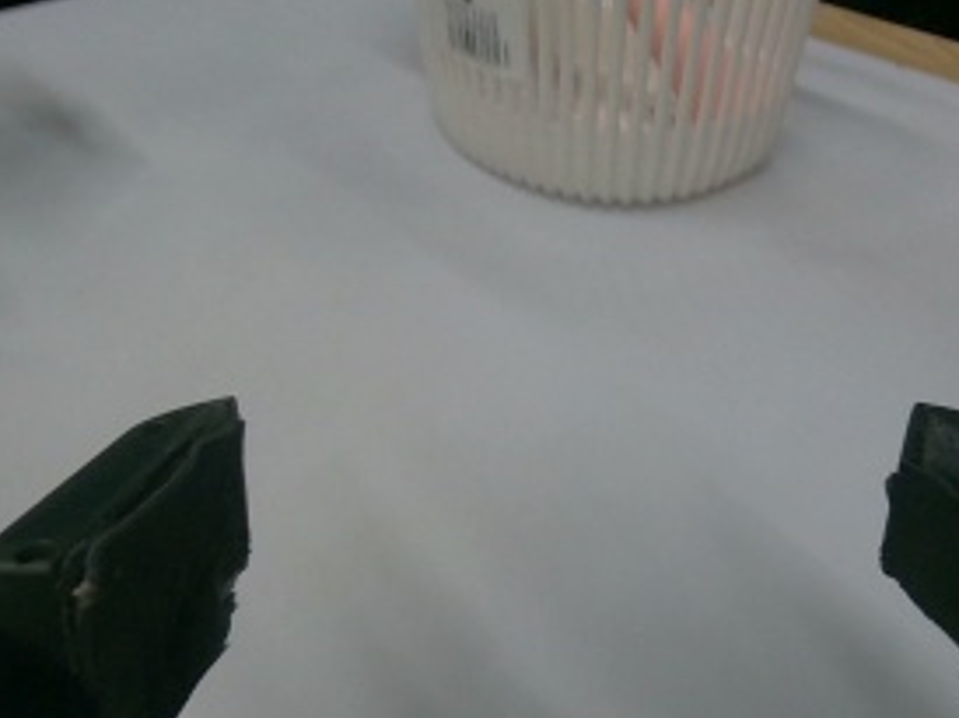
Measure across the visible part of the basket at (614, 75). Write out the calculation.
Actual span ≈ 13.4 cm
Opposite edges: (428, 92), (789, 92)
Span in the image = 789 - 428 = 361 px
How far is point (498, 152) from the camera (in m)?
0.284
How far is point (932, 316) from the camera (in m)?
0.229
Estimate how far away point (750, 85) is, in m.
0.250
